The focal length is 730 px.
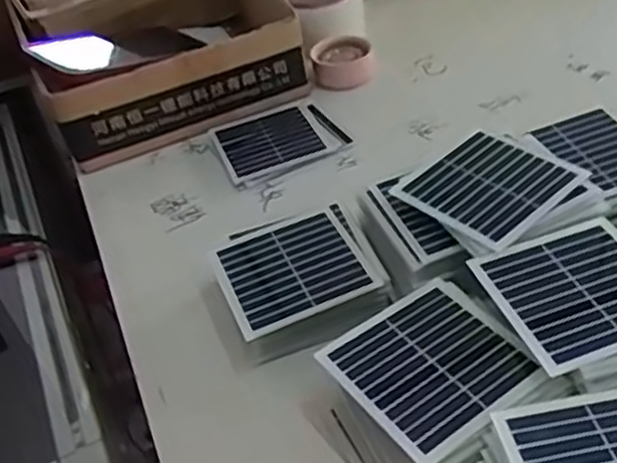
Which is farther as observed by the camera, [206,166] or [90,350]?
[90,350]

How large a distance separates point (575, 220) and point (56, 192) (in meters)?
0.895

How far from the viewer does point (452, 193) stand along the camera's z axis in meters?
0.461

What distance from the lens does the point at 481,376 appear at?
14.48 inches

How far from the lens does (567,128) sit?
0.518 meters

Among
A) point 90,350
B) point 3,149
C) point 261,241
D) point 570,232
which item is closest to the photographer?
point 570,232

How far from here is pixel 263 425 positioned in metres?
0.443

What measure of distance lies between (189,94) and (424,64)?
23.4 centimetres

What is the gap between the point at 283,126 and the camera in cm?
66.1

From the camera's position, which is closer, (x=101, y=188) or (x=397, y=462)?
(x=397, y=462)

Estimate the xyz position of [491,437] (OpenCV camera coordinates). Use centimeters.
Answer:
(8.6, 9.7, 34.4)

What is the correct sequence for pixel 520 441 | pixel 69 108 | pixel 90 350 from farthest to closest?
pixel 90 350 > pixel 69 108 > pixel 520 441

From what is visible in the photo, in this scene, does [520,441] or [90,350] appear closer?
[520,441]

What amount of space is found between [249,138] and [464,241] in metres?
0.281

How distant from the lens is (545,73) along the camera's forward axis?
0.653m

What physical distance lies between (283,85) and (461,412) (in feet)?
1.326

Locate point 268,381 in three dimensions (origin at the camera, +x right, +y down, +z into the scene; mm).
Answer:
(-24, 90, 443)

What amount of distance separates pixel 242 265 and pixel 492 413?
199mm

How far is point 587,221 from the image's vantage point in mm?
427

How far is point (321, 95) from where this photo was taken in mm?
696

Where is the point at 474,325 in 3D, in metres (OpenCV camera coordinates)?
(0.090, 0.051, 0.395)

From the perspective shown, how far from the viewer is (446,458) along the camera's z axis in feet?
1.113

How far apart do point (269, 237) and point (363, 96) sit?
259mm
